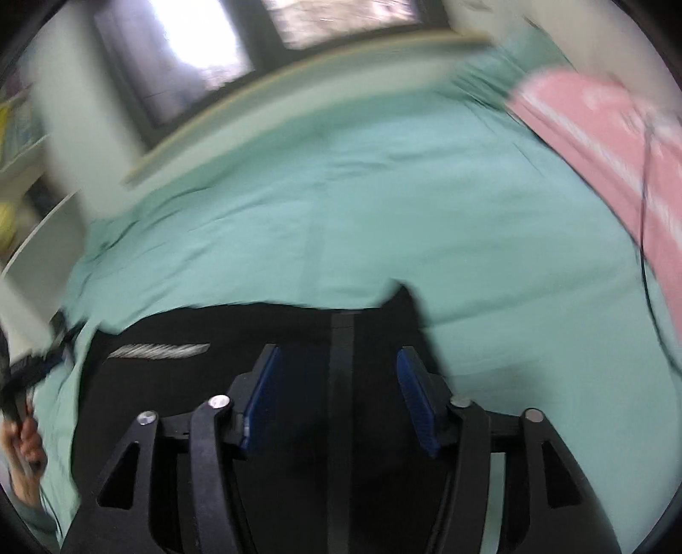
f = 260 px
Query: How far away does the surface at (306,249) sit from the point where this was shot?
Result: Roughly 34.6 centimeters.
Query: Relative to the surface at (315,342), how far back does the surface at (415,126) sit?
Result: Roughly 27.9 centimeters.
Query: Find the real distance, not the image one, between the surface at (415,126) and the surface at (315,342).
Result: Roughly 50.5 centimeters.
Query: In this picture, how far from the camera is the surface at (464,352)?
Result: Roughly 18.9 centimeters.
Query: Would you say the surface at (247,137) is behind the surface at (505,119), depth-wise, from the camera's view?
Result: Yes.
